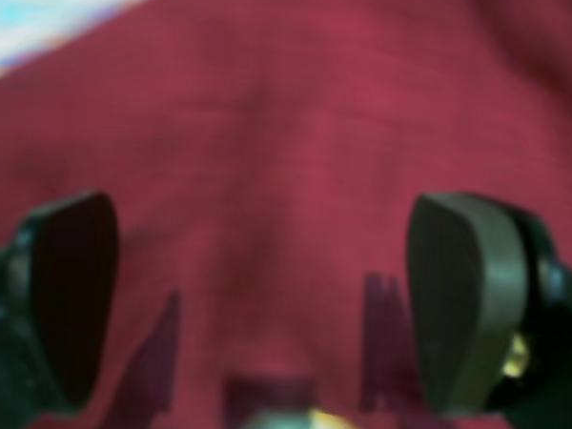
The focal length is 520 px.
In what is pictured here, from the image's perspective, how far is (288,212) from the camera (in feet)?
0.78

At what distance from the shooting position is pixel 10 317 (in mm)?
71

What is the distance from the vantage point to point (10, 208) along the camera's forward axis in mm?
246

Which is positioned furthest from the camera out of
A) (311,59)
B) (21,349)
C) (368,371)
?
(311,59)

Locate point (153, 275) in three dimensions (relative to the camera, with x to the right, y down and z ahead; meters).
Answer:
(-0.060, 0.028, 0.233)

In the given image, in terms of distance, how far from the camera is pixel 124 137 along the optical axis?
0.831 ft

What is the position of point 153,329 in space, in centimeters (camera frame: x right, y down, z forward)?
(-5.9, 5.1, 22.6)

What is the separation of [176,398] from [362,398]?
8.0cm

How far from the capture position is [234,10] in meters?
0.27

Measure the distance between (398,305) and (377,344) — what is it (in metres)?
0.02

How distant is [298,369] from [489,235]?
15.8 cm

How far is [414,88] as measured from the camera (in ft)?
0.83

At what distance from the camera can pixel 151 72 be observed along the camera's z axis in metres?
0.26

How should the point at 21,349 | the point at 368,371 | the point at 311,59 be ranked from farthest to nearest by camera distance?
the point at 311,59 → the point at 368,371 → the point at 21,349

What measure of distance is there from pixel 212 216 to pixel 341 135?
71 mm

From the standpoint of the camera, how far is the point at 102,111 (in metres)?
0.26

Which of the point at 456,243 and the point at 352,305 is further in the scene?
the point at 352,305

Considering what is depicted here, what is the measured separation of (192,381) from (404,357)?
0.302 ft

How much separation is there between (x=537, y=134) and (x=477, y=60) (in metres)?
0.04

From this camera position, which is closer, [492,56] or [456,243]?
[456,243]

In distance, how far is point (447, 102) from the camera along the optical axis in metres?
0.25

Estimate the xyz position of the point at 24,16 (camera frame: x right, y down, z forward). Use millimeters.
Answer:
(-135, -101, 274)
